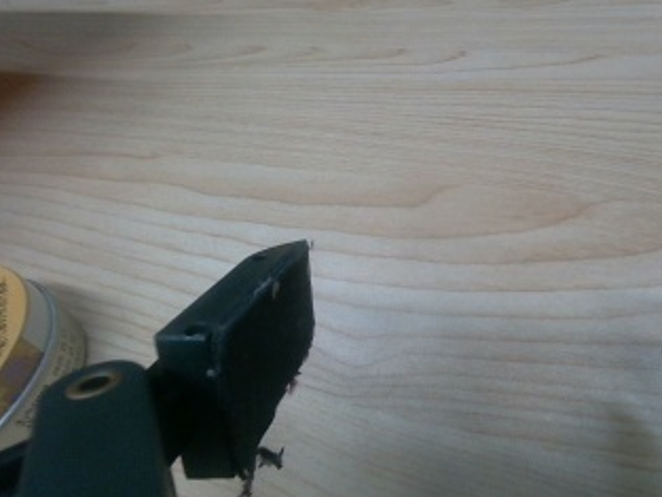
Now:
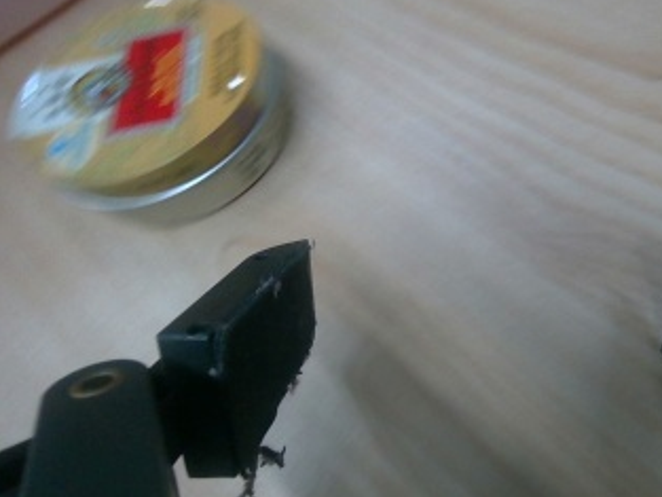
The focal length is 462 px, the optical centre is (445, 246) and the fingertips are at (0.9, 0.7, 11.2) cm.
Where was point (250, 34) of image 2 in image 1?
[16, 286]
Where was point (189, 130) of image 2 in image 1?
out of view
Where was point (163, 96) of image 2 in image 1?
out of view
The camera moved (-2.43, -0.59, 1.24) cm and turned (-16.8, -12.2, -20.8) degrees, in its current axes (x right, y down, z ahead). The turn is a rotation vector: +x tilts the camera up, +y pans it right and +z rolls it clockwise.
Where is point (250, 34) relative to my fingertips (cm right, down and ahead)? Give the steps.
Match in image 1: (16, 286)
Lens distortion: small
Without the rotation = (16, 286) rotated by (16.8, 12.2, 20.8) degrees = (186, 30)
Shift in x = 186 - 250 = -64 px
Pixels from centre = 186 - 445 = -259 px
Depth = (focal length · move right - pixels from centre · move ahead) / shift = (462 · (-2.43) - (-259) · 1.24) / (-64) = (-1122.66 - (-321.16)) / (-64) = -801.5 / (-64) = 12.5 cm
Right of the camera = (x - centre x) · depth / focal length = (250 - 445) · 12.5 / 462 = -5.3 cm
Down from the camera = (y - centre y) · depth / focal length = (34 - 246) · 12.5 / 462 = -5.7 cm
From the fingertips = (right, down, depth) - fingertips = (-5.3, -5.7, 12.5) - (0.9, 0.7, 11.2) = (-6.2, -6.4, 1.3) cm
Between the fingers? no
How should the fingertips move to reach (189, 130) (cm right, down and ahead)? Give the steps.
Match in image 1: out of view, so can't triangulate
Depth by eye ≈ 11.6 cm
Right of the camera = (x - centre x) · depth / focal length = (189 - 445) · 11.6 / 462 = -6.4 cm
Down from the camera = (y - centre y) · depth / focal length = (130 - 246) · 11.6 / 462 = -2.9 cm
From the fingertips = (right, down, depth) - fingertips = (-6.4, -2.9, 11.6) - (0.9, 0.7, 11.2) = (-7.3, -3.6, 0.4) cm
Between the fingers? no
